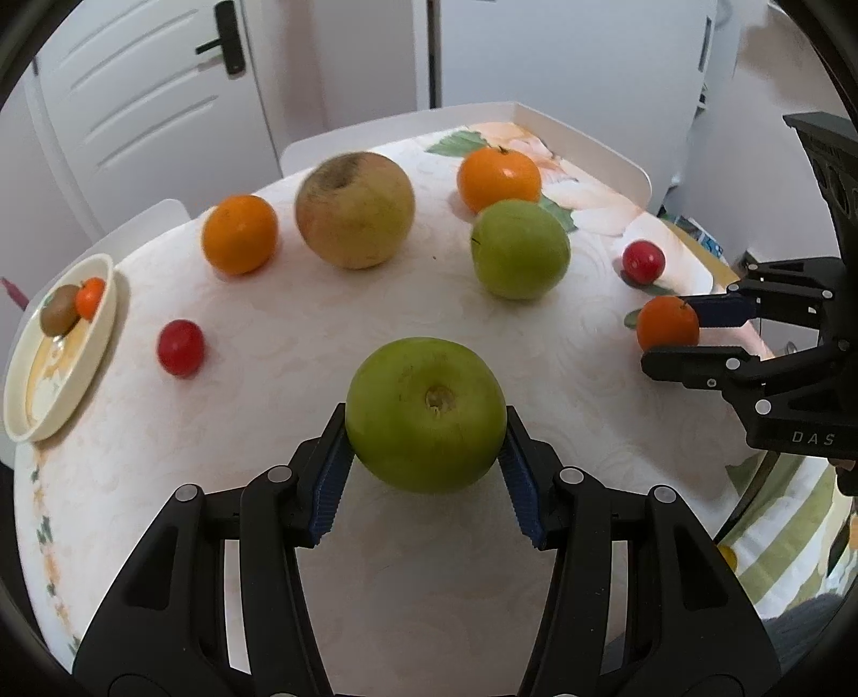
toward the small orange located at (493, 175), the camera-relative depth direction for the green apple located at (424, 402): farther
Vertical direction in the photo, the small orange located at (493, 175) to the green apple: down.
